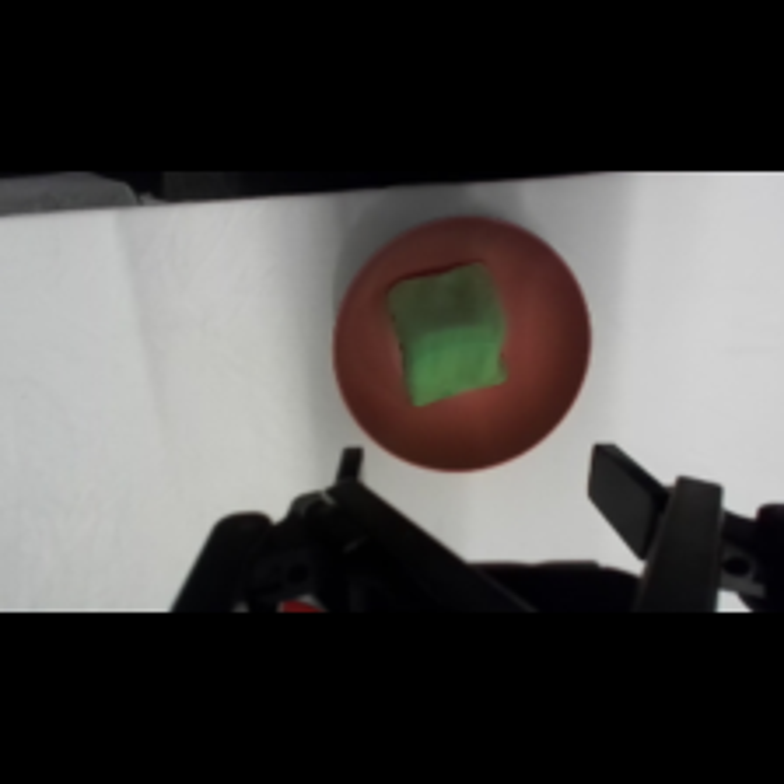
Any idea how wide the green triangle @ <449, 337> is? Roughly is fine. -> 8 centimeters
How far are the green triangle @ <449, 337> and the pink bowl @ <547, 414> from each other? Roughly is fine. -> 9 centimeters
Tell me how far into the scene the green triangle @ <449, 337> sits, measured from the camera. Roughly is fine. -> 29 centimeters
